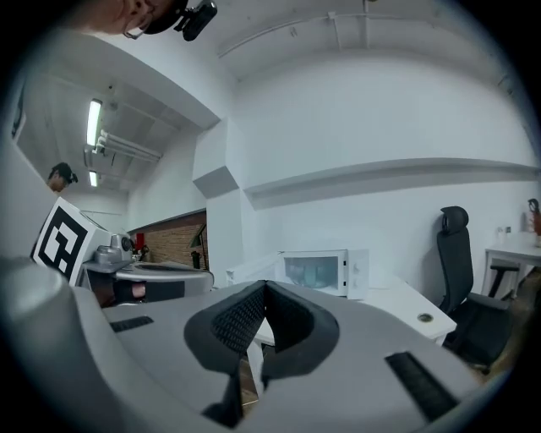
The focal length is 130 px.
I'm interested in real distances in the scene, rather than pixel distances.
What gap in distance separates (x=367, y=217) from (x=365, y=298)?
0.494 m

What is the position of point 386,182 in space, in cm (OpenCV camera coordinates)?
(77.9, -22.8, 66.5)

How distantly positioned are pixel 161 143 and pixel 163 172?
0.786 metres

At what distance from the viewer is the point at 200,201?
1.204m

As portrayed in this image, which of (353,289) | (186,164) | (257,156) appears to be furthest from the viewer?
(186,164)

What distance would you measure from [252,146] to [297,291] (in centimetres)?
105.8

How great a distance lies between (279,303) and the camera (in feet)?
0.296

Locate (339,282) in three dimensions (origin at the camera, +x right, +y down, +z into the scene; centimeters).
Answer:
(33.1, 32.0, 52.9)

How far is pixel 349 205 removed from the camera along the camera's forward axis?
767 mm

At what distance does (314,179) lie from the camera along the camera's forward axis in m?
0.866

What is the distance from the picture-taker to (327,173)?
2.515 ft

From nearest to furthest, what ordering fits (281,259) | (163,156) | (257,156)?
(281,259) → (257,156) → (163,156)

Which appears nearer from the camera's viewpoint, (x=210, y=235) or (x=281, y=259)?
(x=281, y=259)

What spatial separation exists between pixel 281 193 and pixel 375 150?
702mm

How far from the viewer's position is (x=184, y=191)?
4.423 ft

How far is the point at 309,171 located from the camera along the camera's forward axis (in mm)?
746

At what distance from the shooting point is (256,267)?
1.522 ft

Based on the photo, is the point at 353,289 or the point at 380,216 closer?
the point at 353,289

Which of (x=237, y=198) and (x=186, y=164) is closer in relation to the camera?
(x=237, y=198)

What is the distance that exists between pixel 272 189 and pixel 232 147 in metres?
0.453

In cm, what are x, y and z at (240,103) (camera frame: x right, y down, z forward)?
(-31.2, -118.2, 106.5)

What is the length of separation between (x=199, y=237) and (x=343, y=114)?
157.0cm

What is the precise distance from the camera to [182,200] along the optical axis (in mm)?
1356
